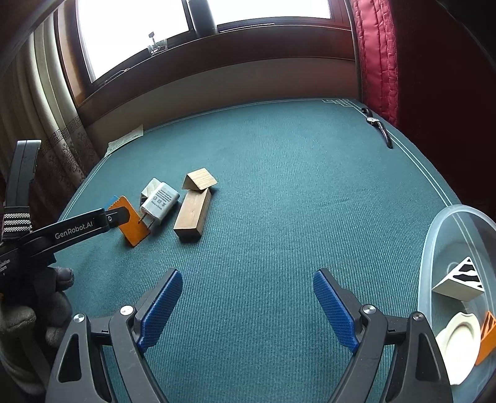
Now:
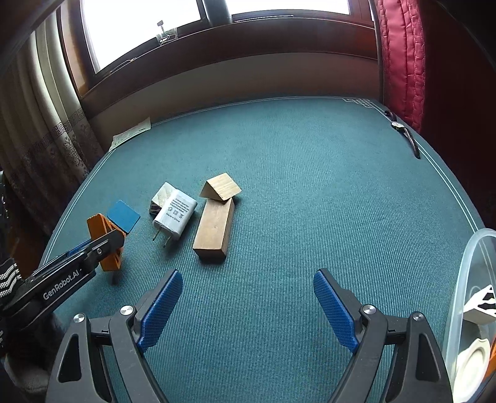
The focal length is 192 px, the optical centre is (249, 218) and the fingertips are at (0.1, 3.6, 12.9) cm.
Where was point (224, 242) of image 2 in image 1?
[200, 223]
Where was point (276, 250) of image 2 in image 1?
[244, 228]
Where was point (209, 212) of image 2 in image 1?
[188, 200]
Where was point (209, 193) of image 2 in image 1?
[189, 185]
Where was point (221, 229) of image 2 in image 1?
[197, 213]
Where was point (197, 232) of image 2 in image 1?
[177, 216]
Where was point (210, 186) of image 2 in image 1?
[189, 179]
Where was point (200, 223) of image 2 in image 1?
[180, 209]
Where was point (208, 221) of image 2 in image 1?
[187, 207]
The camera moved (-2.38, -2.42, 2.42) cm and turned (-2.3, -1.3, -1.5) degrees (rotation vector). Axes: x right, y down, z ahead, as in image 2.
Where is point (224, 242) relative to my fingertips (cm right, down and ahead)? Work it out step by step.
In image 1: (200, 223)
Lens distortion: small
Corrected for the turn = (200, 223) rotated by (2.3, 1.3, 1.5) degrees = (205, 214)
Parallax in y = 214 - 242 = -28 px
Pixels from centre = 214 - 218 = -4 px
Depth = (focal length * move down - pixels from centre * move ahead) / parallax = (192 * (-2.42) - (-4) * 2.42) / (-28) = (-464.64 - (-9.68)) / (-28) = -454.96 / (-28) = 16.2 cm
Right of the camera = (x - centre x) * depth / focal length = (224 - 249) * 16.2 / 192 = -2.1 cm
Down from the camera = (y - centre y) * depth / focal length = (242 - 218) * 16.2 / 192 = 2.0 cm
Offset = (right, down, depth) - fingertips = (-2.1, 2.0, 16.2) - (0.1, 3.6, 12.9) = (-2.2, -1.6, 3.3) cm
Would closing now pinch that exact spot? no
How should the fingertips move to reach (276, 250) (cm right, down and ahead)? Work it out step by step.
In image 1: (244, 228)
Lens distortion: small
Corrected for the turn = (244, 228) rotated by (2.3, 1.3, 1.5) degrees = (248, 220)
Parallax in y = 220 - 250 = -30 px
Pixels from centre = 220 - 218 = 2 px
Depth = (focal length * move down - pixels from centre * move ahead) / parallax = (192 * (-2.42) - 2 * 2.42) / (-30) = (-464.64 - 4.84) / (-30) = -469.48 / (-30) = 15.6 cm
Right of the camera = (x - centre x) * depth / focal length = (276 - 249) * 15.6 / 192 = 2.2 cm
Down from the camera = (y - centre y) * depth / focal length = (250 - 218) * 15.6 / 192 = 2.6 cm
Offset = (right, down, depth) - fingertips = (2.2, 2.6, 15.6) - (0.1, 3.6, 12.9) = (2.1, -1.0, 2.7) cm
Would closing now pinch that exact spot? no
